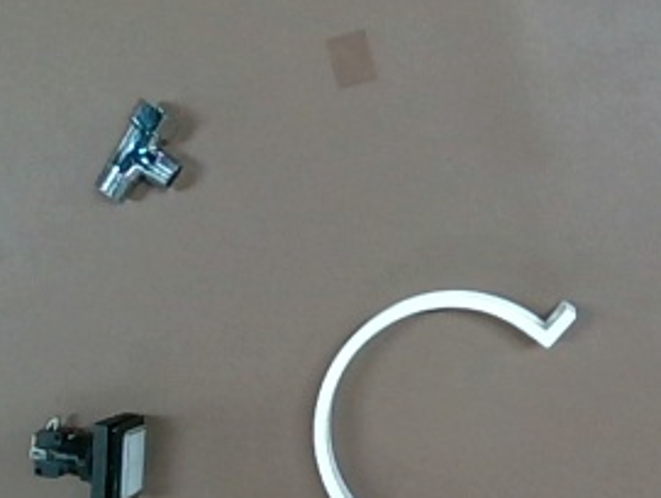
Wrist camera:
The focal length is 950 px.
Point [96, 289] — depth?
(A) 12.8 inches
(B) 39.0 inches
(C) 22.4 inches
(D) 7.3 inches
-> C
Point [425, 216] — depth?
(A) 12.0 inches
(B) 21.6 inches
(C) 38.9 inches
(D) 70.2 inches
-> B
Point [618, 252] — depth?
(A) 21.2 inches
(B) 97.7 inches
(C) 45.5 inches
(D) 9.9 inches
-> A
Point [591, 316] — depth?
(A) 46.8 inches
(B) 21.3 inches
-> B
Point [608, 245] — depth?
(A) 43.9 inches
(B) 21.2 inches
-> B
